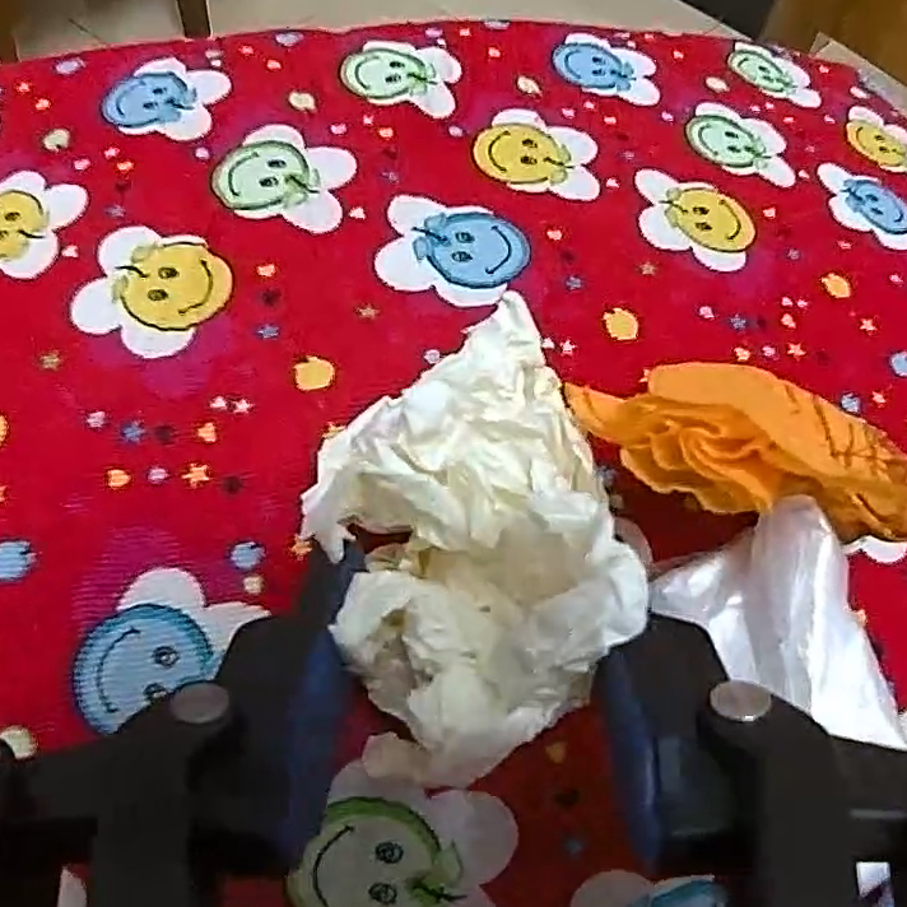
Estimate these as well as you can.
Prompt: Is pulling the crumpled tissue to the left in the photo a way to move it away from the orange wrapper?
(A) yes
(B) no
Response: (A) yes

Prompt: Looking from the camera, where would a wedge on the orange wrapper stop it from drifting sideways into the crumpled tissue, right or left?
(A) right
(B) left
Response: (B) left

